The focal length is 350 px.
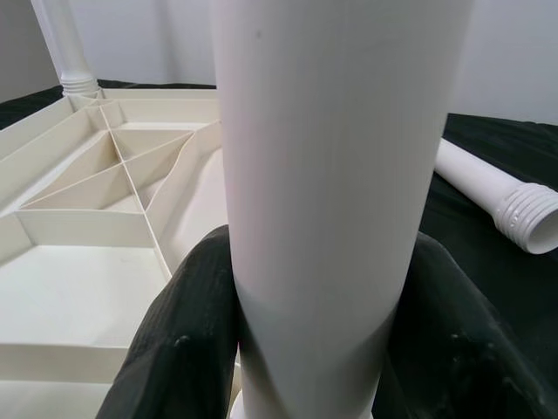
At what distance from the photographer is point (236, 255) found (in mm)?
63

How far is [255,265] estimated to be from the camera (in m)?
0.060

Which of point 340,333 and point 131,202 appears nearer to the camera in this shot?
point 340,333

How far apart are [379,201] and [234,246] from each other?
0.087ft

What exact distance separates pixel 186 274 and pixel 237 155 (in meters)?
0.025

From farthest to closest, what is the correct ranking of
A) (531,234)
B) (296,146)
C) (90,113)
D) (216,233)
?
(90,113) > (531,234) > (216,233) > (296,146)

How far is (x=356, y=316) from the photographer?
6.0cm

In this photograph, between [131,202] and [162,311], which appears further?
[131,202]

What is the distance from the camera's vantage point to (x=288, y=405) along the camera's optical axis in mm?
71

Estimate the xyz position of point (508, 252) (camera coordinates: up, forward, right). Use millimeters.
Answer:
(-37, 269, 177)

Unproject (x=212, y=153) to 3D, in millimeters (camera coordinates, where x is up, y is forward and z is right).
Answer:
(58, 400, -74)

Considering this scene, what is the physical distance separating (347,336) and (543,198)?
0.269 m

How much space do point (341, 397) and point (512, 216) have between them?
25.3 cm

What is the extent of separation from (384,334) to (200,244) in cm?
4.0

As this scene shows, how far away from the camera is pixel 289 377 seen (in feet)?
0.220

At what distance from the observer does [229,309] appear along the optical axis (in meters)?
0.063

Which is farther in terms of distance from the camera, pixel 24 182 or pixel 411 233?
pixel 24 182

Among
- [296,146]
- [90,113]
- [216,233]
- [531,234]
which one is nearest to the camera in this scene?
[296,146]

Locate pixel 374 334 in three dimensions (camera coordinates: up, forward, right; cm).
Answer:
(-2.4, 6.5, 1.8)

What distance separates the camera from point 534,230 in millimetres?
255

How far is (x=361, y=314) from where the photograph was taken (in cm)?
6.0

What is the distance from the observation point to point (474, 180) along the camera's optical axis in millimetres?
316
